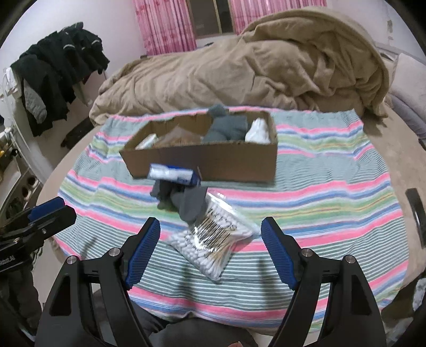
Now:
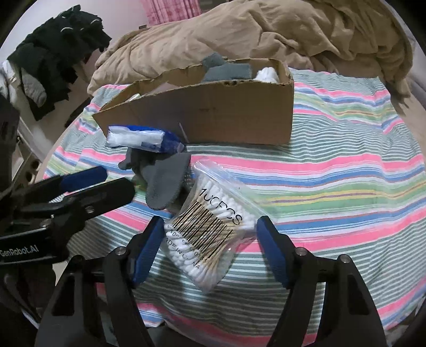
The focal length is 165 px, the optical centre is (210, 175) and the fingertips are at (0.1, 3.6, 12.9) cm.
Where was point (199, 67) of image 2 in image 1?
[205, 116]
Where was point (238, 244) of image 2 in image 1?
[233, 243]
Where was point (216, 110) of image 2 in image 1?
[224, 159]
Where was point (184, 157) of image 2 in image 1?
[203, 189]
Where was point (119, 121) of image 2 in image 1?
[146, 159]
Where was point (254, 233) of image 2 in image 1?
[244, 236]
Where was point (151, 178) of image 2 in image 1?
[182, 201]
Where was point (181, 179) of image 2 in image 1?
[202, 202]
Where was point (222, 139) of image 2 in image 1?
[225, 178]
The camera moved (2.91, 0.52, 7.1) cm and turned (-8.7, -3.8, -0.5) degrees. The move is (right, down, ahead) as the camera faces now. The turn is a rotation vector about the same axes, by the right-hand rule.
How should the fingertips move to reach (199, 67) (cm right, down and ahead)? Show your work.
Same point in image 1: (205, 116)
Lens distortion: too large to triangulate
Depth ≈ 21.7 cm
Right of the camera ≈ -1.8 cm
Down from the camera ≈ -16.7 cm
Offset = (right, down, depth) − fingertips = (-1.8, -16.7, 21.7) − (0.1, 3.6, 12.9) = (-1.9, -20.3, 8.8) cm
Would the fingertips close on that exact spot? no
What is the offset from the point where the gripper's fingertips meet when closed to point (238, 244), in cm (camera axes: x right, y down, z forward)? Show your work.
Same point in image 1: (233, 243)
Lens distortion: too large to triangulate
Depth ≈ 11.1 cm
Right of the camera ≈ 2.0 cm
Down from the camera ≈ 5.0 cm
Offset = (right, down, depth) − fingertips = (2.0, 5.0, 11.1) − (0.1, 3.6, 12.9) = (1.9, 1.4, -1.8) cm
Would the fingertips close on that exact spot? yes
